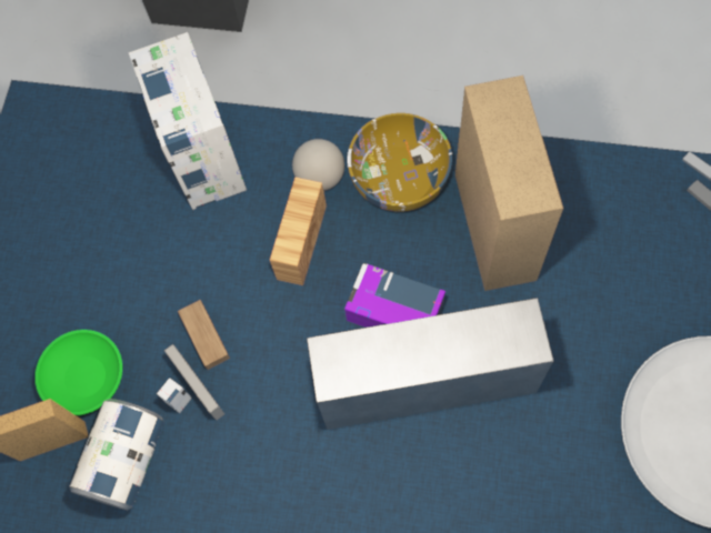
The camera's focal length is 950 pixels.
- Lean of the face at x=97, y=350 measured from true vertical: 56 deg
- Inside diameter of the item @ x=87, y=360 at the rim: 99 mm
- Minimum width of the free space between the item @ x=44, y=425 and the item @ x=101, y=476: 17 mm
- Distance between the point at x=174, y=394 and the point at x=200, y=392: 30 mm
